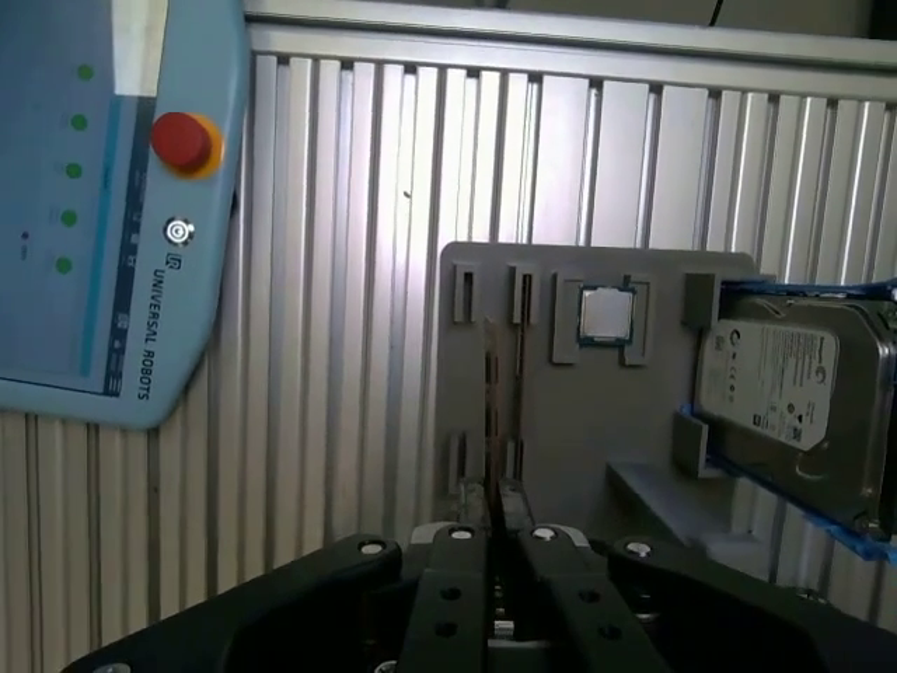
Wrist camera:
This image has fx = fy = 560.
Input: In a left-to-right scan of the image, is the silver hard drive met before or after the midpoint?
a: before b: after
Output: b
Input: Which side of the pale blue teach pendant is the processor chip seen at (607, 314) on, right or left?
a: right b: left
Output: a
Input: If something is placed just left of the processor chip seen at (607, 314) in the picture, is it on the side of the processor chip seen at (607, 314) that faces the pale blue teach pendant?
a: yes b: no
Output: a
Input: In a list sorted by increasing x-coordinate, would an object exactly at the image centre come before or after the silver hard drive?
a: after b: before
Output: b
